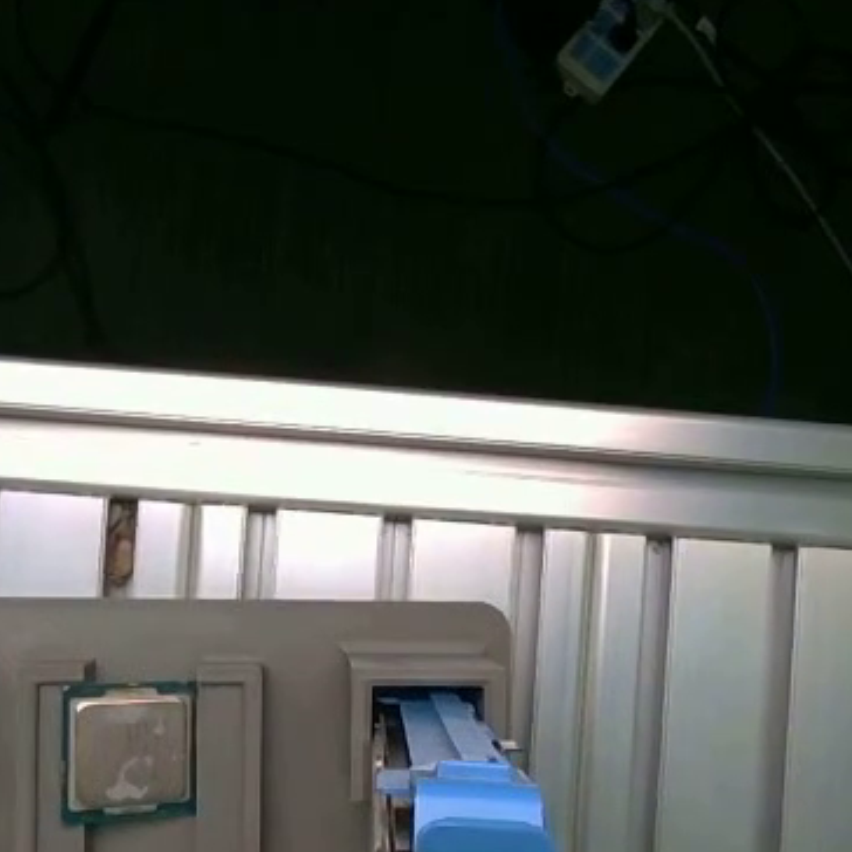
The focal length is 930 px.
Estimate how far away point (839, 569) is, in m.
0.288
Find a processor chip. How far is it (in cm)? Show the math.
Position in the image: (125, 745)
Edge pixels: (127, 686), (127, 815)
Apparent size = 815 - 686 = 129 px
Actual size ≈ 3.6 cm
Depth = focal length · actual size / apparent size = 930 · 3.6 / 129 = 26.0 cm
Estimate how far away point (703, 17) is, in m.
1.168
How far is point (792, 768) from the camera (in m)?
0.285
